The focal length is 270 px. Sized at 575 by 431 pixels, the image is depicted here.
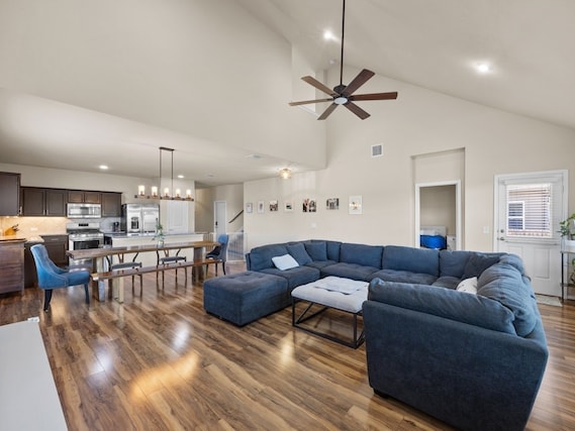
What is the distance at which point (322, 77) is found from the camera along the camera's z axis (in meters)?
7.69

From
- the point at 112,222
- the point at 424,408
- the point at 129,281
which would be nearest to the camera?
the point at 424,408

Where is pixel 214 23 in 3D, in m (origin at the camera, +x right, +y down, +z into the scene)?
(-1.24, -3.31, 4.66)

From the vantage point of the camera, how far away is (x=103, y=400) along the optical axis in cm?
217

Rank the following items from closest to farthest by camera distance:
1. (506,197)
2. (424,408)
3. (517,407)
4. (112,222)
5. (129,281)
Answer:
(517,407) → (424,408) → (506,197) → (129,281) → (112,222)

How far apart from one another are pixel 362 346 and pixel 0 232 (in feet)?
24.7

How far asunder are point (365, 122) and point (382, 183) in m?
1.63

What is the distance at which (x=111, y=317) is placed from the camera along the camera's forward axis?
3874 mm

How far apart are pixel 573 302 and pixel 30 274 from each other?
10.0 m

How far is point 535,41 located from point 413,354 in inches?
123

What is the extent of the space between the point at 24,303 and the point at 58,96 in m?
3.56

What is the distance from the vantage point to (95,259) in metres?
5.48

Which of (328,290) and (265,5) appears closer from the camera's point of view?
(328,290)

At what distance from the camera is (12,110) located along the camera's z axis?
11.3ft

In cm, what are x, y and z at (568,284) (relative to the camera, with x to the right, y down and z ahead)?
(473, 115, 427)

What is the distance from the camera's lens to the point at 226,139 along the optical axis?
4781 mm

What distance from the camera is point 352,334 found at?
322cm

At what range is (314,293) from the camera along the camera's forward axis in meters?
3.32

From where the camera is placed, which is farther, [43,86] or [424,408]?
[43,86]

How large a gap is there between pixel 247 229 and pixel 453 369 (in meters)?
8.51

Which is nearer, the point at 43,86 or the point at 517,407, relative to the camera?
the point at 517,407

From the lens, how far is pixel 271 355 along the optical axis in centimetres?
278

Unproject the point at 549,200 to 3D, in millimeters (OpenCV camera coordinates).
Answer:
(4582, -265, 4453)
